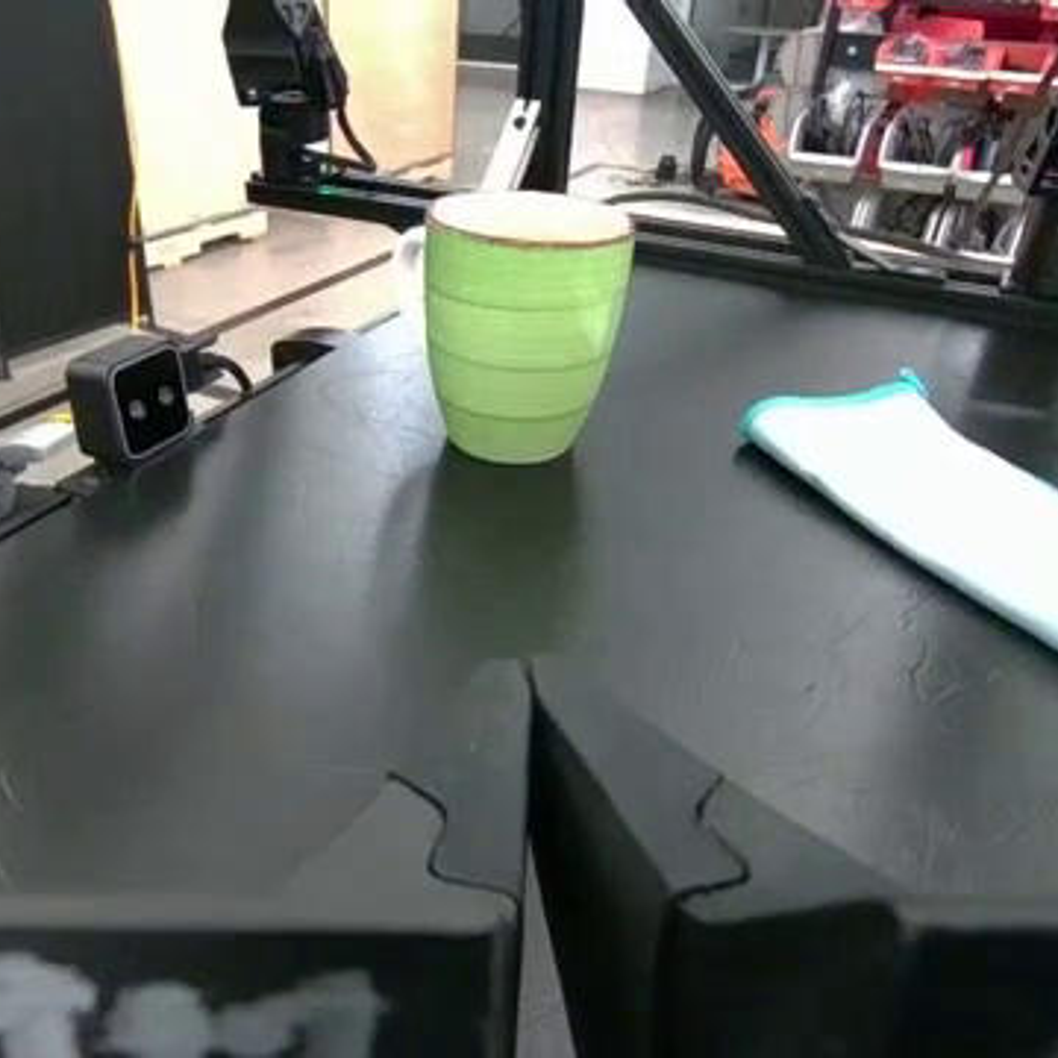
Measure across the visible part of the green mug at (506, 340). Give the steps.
Actual size ≈ 11.8 cm
Endpoints: (497, 462), (517, 193)
Size in the image = √((517 − 497)² + (462 − 193)²) = 270 px
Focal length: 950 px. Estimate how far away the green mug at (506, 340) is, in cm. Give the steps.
Distance from the camera = focal length × actual size / size in the image = 950 × 11.8 / 270 = 41.5 cm
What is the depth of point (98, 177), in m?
2.657
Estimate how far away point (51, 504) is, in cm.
40.7
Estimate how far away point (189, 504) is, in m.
0.407
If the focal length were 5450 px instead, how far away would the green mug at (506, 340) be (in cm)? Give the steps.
Distance from the camera = focal length × actual size / size in the image = 5450 × 11.8 / 270 = 238.2 cm
